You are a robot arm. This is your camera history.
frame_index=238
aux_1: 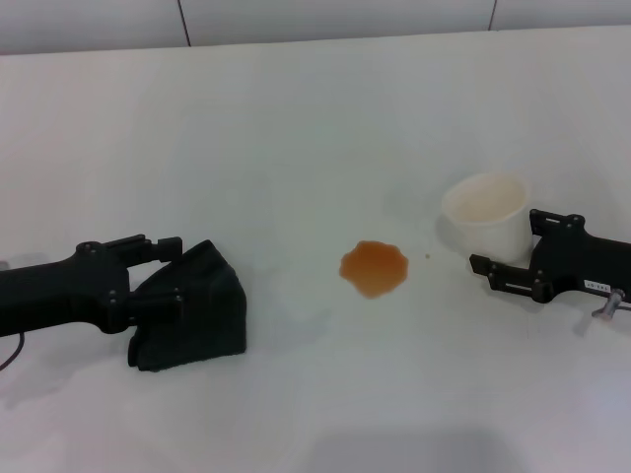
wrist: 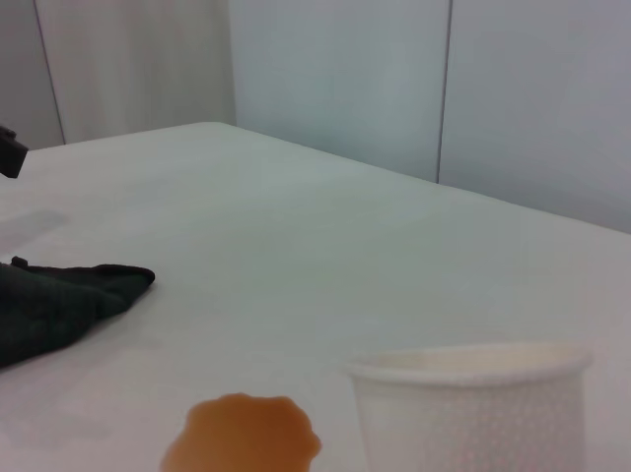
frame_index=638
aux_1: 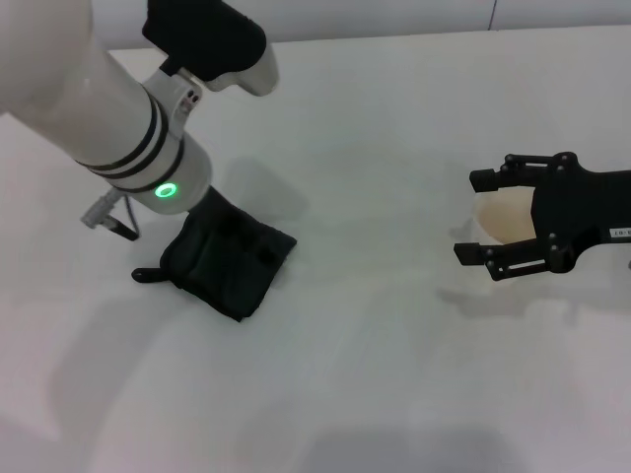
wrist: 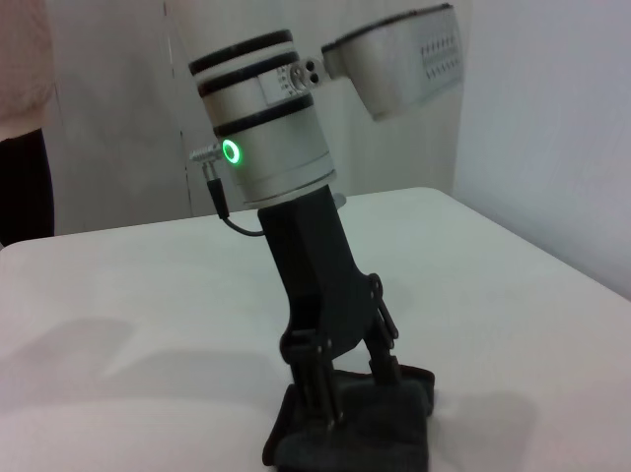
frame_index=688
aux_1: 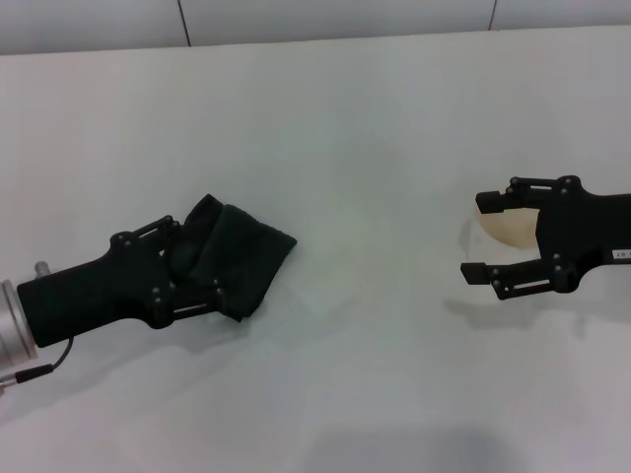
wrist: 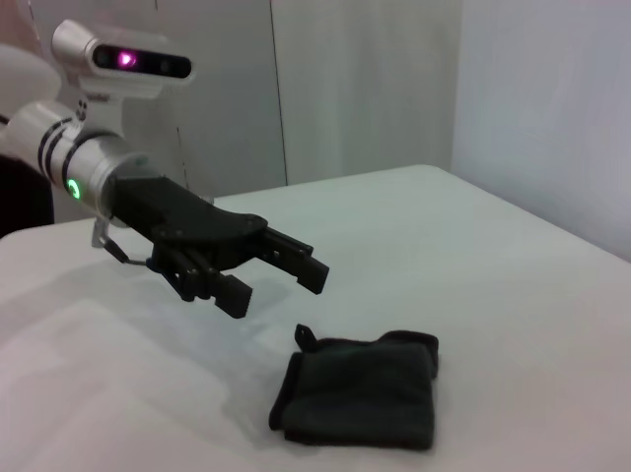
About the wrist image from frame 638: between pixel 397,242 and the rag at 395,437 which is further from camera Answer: pixel 397,242
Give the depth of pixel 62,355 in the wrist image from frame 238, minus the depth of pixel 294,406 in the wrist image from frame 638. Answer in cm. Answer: -10.0
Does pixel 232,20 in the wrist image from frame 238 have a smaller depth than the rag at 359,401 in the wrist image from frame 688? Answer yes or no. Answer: No
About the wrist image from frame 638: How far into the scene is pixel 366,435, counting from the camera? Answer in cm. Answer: 38.1
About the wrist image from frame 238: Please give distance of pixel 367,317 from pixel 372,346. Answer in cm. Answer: 3.1
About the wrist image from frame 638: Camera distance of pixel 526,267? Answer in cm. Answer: 65.4
